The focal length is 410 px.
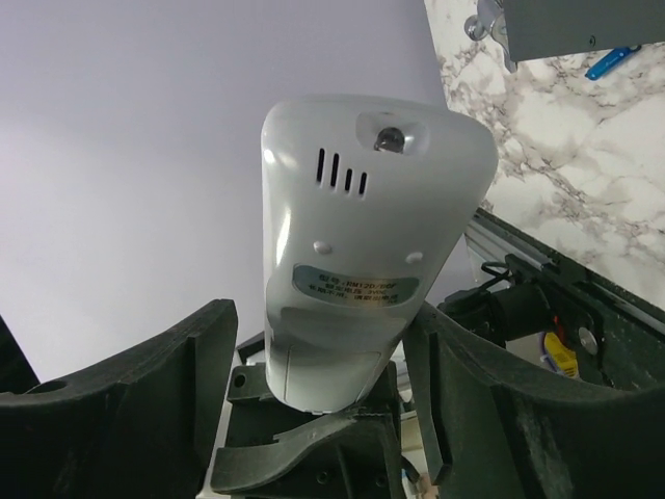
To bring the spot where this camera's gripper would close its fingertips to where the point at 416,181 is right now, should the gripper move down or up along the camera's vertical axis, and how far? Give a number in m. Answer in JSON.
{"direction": "up", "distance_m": 0.033}

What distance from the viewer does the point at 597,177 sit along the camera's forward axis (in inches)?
13.17

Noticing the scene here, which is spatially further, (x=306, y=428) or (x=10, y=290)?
(x=10, y=290)

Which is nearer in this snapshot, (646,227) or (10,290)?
(646,227)

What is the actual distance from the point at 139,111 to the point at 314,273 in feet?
2.310

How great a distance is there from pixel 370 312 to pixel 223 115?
2.173ft

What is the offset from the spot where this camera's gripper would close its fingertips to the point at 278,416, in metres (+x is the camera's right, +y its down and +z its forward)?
(-0.027, 0.077, 0.090)

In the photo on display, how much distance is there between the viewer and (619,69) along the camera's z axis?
0.276 meters

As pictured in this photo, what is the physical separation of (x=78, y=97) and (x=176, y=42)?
18.7 cm

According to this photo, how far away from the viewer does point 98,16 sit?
0.633 meters

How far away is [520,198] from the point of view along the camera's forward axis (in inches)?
19.47

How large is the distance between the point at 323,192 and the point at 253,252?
0.696 metres

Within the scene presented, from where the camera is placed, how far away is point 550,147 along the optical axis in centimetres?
39.3

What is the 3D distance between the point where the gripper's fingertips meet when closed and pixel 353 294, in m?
0.052

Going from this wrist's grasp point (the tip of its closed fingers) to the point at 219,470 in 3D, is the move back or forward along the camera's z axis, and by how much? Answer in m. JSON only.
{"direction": "forward", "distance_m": 0.066}

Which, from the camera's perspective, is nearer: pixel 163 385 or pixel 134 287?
pixel 163 385

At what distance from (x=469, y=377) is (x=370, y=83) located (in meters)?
0.678

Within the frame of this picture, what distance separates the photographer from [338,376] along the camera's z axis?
0.434 feet

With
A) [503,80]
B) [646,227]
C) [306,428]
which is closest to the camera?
[306,428]

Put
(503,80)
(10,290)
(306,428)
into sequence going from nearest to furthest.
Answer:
(306,428) < (503,80) < (10,290)

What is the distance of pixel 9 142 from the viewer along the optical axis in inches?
26.76

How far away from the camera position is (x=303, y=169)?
0.265ft

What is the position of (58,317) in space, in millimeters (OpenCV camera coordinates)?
(-536, 128, 782)

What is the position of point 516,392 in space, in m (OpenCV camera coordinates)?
(0.027, 0.021, 0.060)

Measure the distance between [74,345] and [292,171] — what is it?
903 millimetres

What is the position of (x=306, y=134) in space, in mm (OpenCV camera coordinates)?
(-6, -23, 79)

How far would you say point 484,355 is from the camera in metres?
0.088
